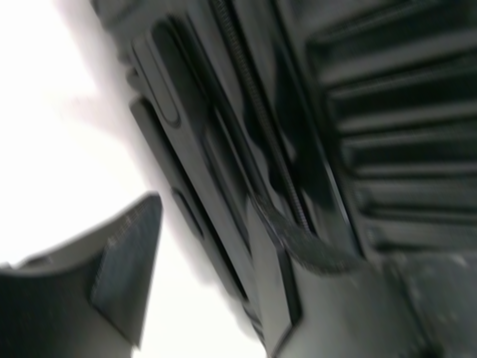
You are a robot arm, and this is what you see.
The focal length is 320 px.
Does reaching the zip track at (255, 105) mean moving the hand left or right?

right

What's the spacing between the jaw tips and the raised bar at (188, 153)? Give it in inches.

1.0 inches

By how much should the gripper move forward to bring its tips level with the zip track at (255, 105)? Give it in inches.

0.9 inches

